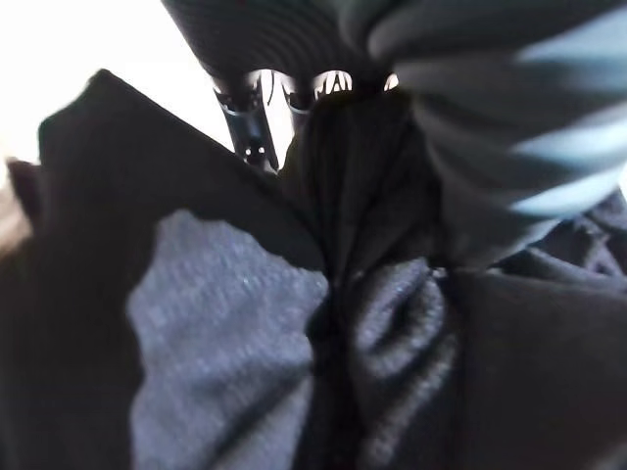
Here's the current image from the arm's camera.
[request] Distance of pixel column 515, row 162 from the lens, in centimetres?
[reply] 6.1 centimetres
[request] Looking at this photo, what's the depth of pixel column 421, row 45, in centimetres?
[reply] 5.1 centimetres
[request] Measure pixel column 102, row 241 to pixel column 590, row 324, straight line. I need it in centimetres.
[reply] 12.4 centimetres
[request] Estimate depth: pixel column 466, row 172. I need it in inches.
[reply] 2.7 inches
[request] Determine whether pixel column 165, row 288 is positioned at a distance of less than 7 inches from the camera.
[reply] Yes
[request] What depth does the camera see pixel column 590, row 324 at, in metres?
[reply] 0.068 metres
